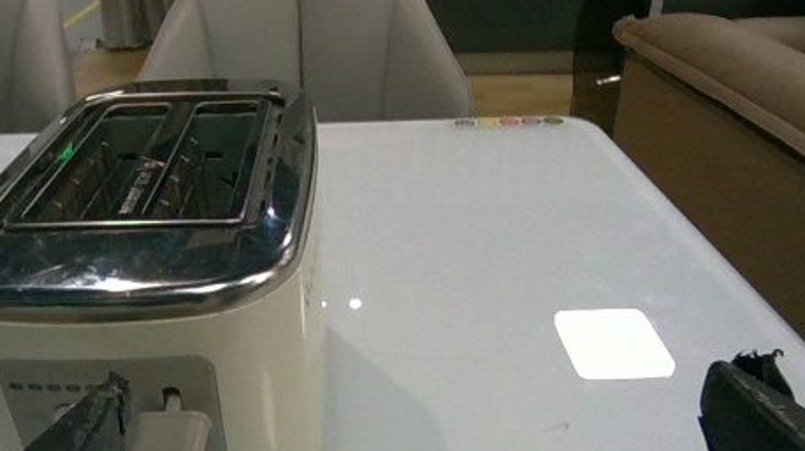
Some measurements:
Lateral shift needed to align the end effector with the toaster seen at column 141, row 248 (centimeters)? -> Left by 8.1 centimeters
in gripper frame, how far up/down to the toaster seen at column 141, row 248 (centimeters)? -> Down by 7.2 centimeters
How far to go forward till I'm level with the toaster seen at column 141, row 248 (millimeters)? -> ~154 millimeters
